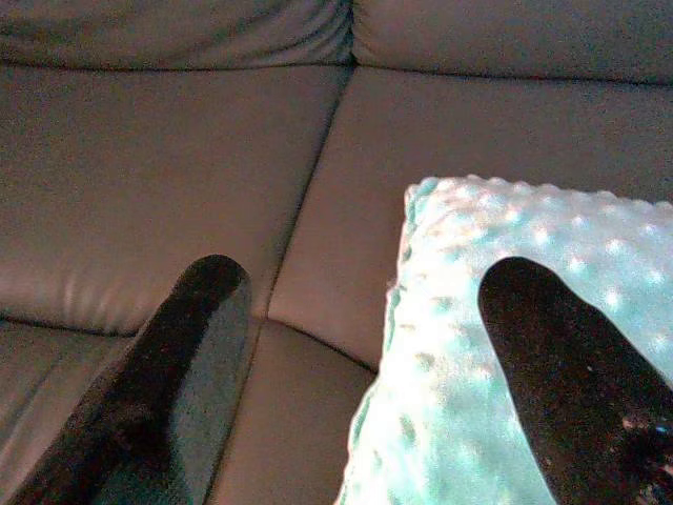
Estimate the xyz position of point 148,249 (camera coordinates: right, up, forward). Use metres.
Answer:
(-0.142, 0.002, 0.310)

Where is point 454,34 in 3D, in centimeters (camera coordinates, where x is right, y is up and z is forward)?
(9.8, 19.0, 36.8)

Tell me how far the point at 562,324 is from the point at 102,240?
0.324m

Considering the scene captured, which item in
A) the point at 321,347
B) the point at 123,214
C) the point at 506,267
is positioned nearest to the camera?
the point at 506,267

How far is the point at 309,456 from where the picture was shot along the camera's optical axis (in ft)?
0.745

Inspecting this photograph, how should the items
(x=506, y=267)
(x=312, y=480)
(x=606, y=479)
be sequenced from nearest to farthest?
(x=606, y=479)
(x=506, y=267)
(x=312, y=480)

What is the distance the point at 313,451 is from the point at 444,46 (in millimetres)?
346

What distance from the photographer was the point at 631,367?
6.4 centimetres

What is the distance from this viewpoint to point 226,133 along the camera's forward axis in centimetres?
36.5

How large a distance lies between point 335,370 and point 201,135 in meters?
0.235

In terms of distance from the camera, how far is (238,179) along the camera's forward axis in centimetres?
34.0

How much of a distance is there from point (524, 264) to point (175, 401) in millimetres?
76

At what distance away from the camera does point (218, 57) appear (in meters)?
0.418

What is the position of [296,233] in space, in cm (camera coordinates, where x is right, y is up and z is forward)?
(-3.4, 1.4, 31.9)

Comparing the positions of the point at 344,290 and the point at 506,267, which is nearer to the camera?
the point at 506,267

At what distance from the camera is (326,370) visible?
0.258m

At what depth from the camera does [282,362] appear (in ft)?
0.865

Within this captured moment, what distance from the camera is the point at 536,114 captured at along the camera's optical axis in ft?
1.113

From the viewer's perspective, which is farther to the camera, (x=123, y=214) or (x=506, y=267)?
(x=123, y=214)

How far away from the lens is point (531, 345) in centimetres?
8.0

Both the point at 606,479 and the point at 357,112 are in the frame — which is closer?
the point at 606,479

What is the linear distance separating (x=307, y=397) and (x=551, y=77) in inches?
12.98

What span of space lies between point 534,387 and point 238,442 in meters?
0.201
